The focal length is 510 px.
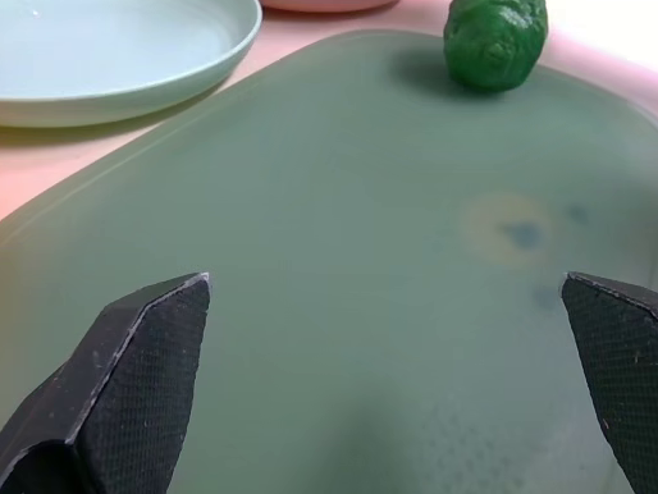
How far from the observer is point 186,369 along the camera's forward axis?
0.089 metres

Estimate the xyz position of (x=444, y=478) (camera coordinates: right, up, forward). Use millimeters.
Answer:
(29, -59, 126)

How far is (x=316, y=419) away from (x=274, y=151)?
12.4 cm

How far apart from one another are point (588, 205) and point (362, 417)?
0.462ft

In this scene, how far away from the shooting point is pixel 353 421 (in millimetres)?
135

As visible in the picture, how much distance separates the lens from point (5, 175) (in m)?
0.198

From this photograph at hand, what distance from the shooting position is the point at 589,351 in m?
0.091

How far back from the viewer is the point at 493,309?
16.7 centimetres

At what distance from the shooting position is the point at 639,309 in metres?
0.075

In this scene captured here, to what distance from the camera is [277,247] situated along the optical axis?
0.179 meters

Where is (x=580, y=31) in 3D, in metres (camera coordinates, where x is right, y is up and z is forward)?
(0.186, 0.160, 0.365)

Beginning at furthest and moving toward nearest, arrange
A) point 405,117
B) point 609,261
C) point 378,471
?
point 405,117 → point 609,261 → point 378,471

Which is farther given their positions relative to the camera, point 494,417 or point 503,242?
point 503,242

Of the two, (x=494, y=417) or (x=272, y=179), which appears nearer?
(x=494, y=417)

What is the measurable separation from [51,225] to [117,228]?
22mm

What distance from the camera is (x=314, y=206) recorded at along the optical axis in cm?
19.6

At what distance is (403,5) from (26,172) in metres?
0.284

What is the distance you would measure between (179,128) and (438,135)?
0.395 feet

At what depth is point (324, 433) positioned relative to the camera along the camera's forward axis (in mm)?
132

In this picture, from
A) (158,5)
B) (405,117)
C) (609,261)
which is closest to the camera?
(609,261)

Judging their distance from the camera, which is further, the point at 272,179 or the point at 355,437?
the point at 272,179

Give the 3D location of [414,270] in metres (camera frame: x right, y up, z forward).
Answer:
(0.030, -0.008, 0.176)
